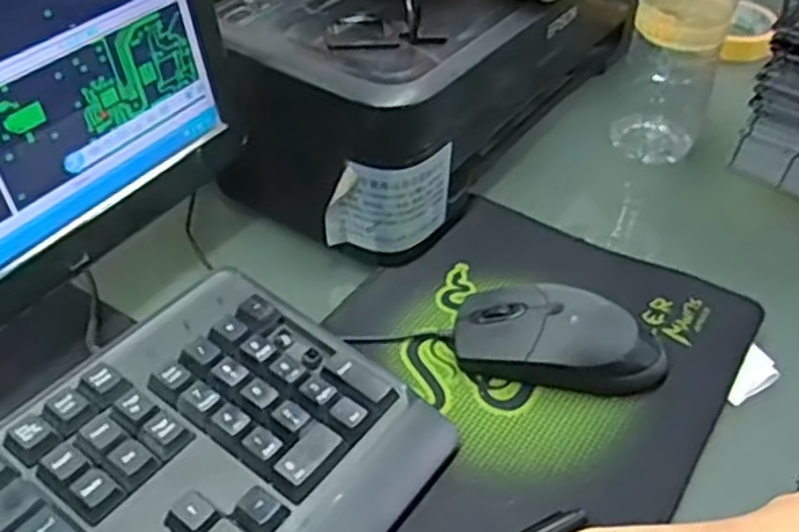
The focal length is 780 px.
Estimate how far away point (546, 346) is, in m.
0.409
